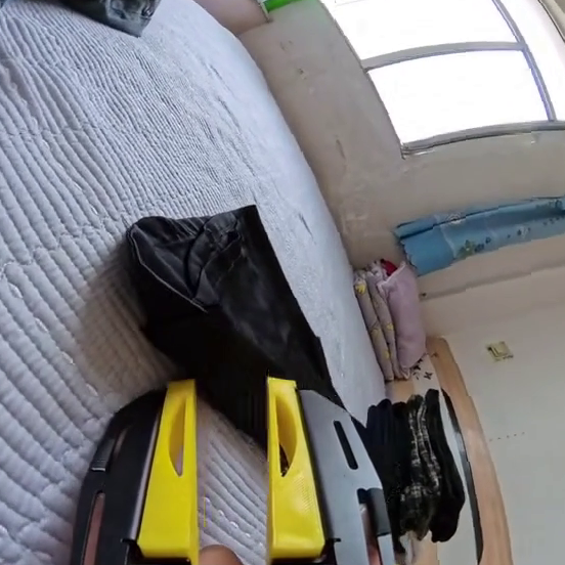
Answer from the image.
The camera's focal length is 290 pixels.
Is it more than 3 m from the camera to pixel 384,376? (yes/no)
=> No
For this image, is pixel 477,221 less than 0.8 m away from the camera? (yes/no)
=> No
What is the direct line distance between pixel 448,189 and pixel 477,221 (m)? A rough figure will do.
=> 0.30 m
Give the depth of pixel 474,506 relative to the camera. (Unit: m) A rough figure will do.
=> 0.97 m
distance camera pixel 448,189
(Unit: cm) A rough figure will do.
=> 196 cm
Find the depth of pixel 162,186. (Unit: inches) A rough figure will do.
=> 10 in
